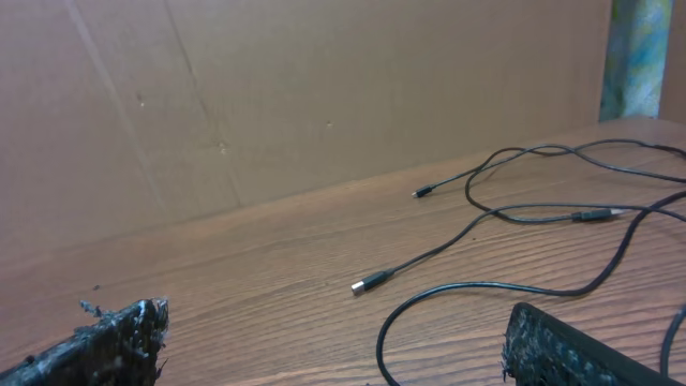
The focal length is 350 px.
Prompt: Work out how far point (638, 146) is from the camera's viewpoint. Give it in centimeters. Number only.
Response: 52

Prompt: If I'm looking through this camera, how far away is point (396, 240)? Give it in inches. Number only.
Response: 17

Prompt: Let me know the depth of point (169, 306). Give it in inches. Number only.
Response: 17

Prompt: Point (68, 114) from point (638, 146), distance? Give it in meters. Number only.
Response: 0.91

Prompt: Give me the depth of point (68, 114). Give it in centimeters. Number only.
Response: 58

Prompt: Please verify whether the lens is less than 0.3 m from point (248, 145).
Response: no

